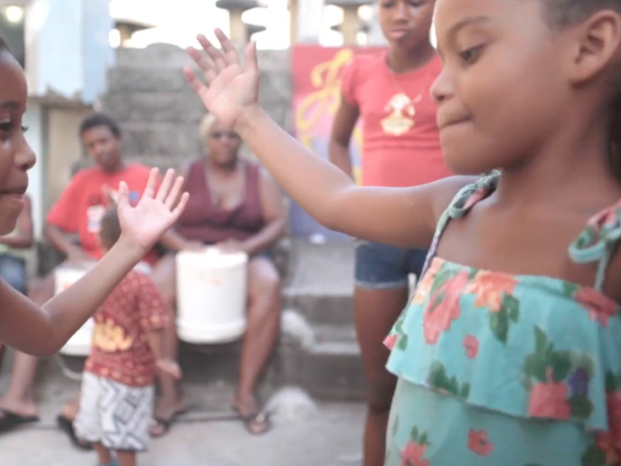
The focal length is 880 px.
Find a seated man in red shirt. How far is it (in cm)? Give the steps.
Pixel: (86, 250)
Edge pixels: (11, 428), (116, 125)
Size in the image = √((116 - 11)² + (428 - 125)²) = 321 px
True size ≈ 129.1 cm
Distance from the camera = focal length · true size / size in the image = 880 · 129.1 / 321 = 353.9 cm
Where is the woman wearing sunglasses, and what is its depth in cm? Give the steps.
Pixel: (229, 228)
Edge pixels: (229, 128), (246, 428)
Size in the image = √((246 - 229)² + (428 - 128)²) = 300 px
True size ≈ 116.9 cm
Distance from the camera = focal length · true size / size in the image = 880 · 116.9 / 300 = 342.9 cm
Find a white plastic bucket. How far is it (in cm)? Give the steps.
Pixel: (211, 295)
Edge pixels: (210, 343), (212, 248)
Size in the image = √((212 - 210)² + (343 - 248)²) = 95 px
True size ≈ 34.4 cm
Distance from the camera = focal length · true size / size in the image = 880 · 34.4 / 95 = 318.7 cm
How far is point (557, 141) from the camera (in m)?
1.502
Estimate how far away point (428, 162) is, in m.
2.296
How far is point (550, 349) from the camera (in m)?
1.472
